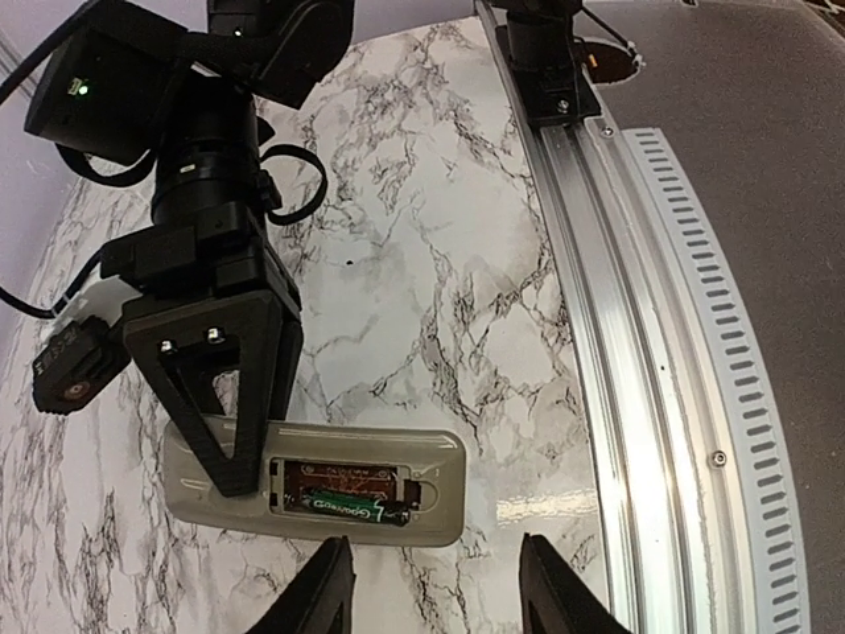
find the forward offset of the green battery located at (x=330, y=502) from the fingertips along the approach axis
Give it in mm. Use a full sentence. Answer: The fingertips would come level with the green battery located at (x=330, y=502) after a forward move of 56 mm.
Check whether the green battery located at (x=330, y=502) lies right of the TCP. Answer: no
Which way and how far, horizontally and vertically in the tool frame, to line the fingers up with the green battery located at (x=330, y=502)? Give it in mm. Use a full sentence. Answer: It's 40 mm left and 42 mm down in the gripper's frame.
